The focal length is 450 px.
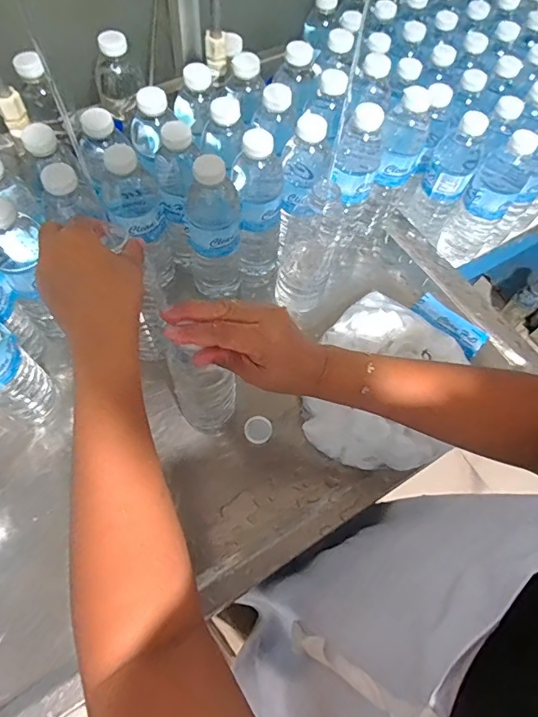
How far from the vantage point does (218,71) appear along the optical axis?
565mm

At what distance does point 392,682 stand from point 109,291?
294mm

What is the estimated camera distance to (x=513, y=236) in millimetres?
751

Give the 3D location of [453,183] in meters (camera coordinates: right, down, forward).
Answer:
(0.244, -0.232, 0.601)

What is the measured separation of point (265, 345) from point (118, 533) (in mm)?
166

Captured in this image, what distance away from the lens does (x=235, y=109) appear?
0.479 meters

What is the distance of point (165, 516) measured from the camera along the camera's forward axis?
0.304m

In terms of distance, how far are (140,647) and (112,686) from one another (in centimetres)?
2.2

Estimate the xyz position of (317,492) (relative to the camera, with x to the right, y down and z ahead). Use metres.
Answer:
(0.054, 0.150, 0.509)

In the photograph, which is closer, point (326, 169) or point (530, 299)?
point (326, 169)

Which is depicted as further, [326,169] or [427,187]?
[427,187]

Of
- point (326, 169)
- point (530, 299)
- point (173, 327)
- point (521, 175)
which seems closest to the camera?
point (173, 327)

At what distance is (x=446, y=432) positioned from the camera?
1.318ft

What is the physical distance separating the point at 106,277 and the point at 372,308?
34.9cm

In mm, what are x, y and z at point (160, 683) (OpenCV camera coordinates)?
(-60, 179, 252)

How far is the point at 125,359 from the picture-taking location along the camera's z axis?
326 millimetres

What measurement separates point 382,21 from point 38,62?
0.488 m

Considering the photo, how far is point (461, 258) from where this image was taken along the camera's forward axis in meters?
0.713

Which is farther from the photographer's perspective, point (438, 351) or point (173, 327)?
point (438, 351)

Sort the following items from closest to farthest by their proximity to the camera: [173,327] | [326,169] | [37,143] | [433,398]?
[173,327] < [433,398] < [37,143] < [326,169]

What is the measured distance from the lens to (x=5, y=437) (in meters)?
0.543

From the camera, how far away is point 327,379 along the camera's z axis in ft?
1.304

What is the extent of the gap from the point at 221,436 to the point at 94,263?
11.59 inches
